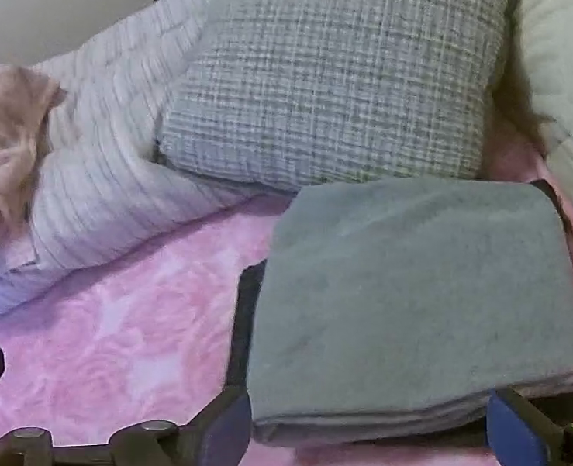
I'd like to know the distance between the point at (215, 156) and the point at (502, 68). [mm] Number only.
348
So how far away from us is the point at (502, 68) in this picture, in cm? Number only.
58.4
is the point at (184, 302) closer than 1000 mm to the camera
yes
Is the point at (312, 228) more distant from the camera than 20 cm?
yes
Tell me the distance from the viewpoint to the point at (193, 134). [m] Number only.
0.696
